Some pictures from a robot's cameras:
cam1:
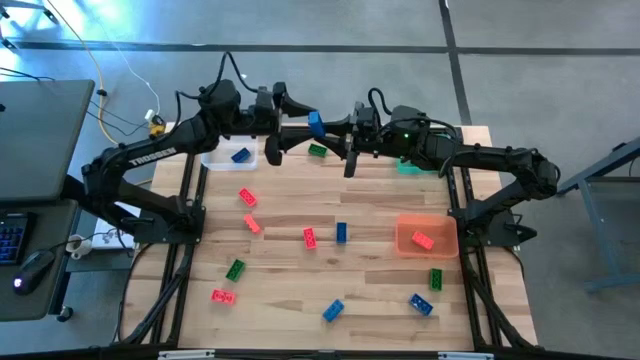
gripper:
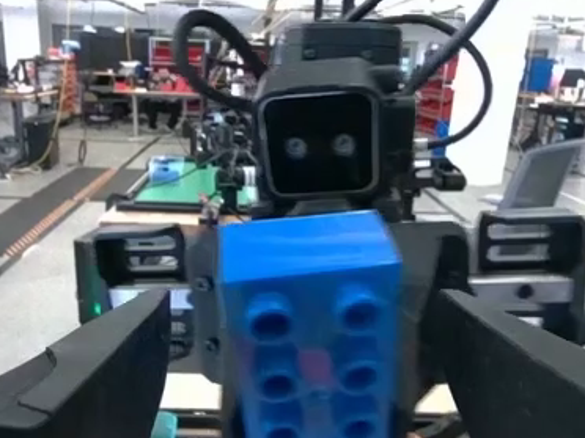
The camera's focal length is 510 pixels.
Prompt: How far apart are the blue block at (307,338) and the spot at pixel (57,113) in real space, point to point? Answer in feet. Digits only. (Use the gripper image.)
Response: 22.0

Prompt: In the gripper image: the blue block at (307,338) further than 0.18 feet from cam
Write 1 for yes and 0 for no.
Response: 1

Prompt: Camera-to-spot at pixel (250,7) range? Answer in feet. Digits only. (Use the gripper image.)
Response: 19.1

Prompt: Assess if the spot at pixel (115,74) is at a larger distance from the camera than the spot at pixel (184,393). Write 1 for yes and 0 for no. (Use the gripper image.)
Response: 1

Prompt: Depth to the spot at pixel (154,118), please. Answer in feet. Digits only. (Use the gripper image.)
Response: 21.7

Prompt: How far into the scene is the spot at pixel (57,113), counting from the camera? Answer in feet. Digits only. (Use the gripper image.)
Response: 19.8

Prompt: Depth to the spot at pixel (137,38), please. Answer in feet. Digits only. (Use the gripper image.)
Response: 20.0

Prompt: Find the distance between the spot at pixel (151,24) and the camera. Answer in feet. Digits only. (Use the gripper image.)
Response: 20.0

